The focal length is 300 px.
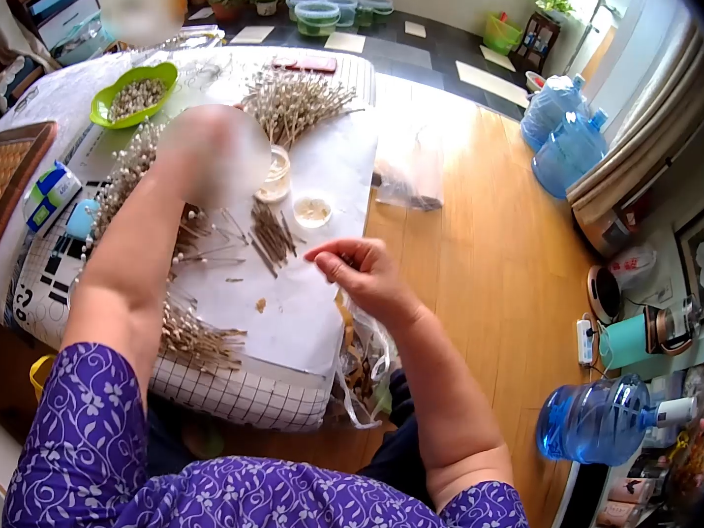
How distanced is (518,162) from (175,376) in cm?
153.5

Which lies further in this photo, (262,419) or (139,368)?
(262,419)

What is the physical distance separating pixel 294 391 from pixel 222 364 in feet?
0.346

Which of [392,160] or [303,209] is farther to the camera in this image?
[392,160]

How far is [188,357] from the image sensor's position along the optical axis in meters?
0.362

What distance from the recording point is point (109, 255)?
199 millimetres

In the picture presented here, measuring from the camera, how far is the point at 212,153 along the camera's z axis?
1.453 feet

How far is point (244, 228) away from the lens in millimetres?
454

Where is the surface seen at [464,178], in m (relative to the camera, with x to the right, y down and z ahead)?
(0.451, -0.332, 1.101)

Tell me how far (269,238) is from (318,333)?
0.166 metres

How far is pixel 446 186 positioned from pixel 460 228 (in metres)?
0.160

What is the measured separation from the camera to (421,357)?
0.292 metres

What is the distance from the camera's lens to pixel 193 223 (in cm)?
42.2

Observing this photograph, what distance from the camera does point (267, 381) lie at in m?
0.378

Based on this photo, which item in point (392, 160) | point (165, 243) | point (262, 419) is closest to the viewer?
point (165, 243)

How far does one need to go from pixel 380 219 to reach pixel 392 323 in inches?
28.29

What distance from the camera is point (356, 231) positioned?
1.618 feet

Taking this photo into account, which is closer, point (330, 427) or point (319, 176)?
point (319, 176)

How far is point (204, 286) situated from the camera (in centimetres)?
41.1

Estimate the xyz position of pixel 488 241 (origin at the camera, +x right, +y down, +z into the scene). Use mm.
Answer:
(498, -79, 1016)

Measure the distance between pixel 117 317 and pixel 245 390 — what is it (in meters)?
0.227

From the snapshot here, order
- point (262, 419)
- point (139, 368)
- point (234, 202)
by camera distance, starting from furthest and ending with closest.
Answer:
point (234, 202)
point (262, 419)
point (139, 368)

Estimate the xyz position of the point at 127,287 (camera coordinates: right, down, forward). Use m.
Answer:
(-0.191, 0.021, 0.206)
